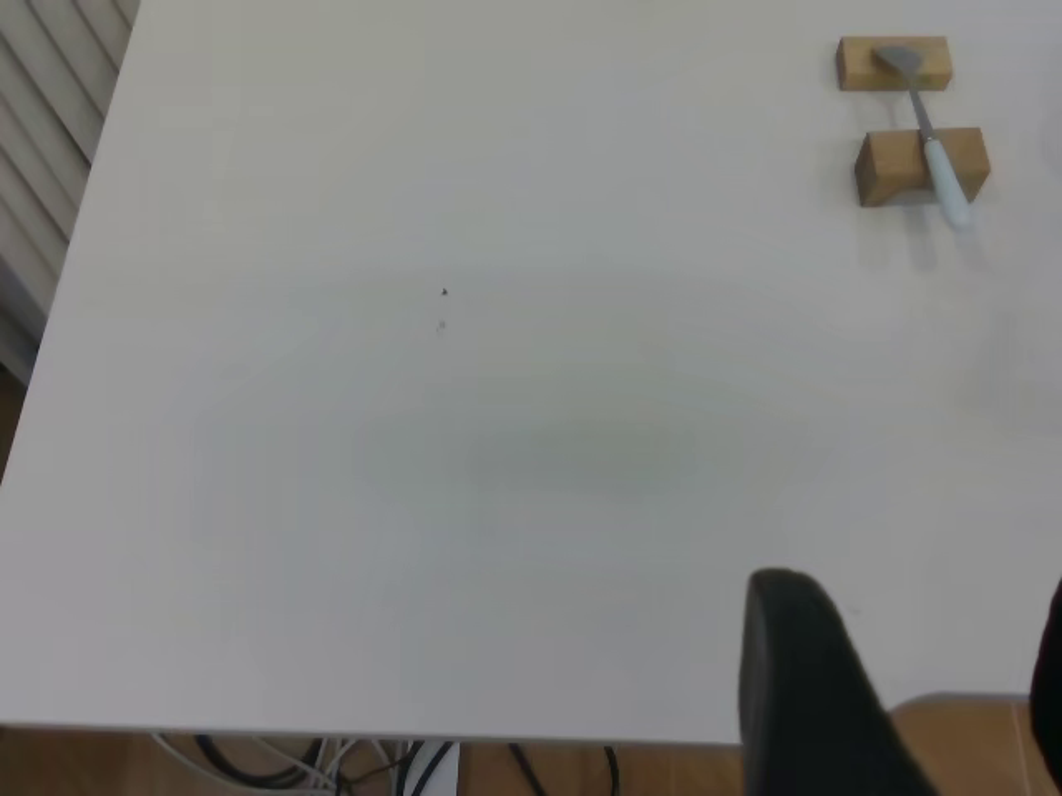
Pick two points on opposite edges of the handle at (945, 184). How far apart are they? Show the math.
True size ~ 5.2 cm
Endpoints: (927, 141), (964, 226)
Size in the image = sqrt((964 - 927)**2 + (226 - 141)**2) = 93 px
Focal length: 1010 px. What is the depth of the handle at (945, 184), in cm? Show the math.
Distance = focal length * true size / size in the image = 1010 * 5.2 / 93 = 56.5 cm
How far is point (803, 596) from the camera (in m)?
0.115
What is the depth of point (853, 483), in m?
0.499
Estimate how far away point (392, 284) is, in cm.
56.2
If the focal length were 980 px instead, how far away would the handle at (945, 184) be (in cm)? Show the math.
Distance = focal length * true size / size in the image = 980 * 5.2 / 93 = 54.8 cm
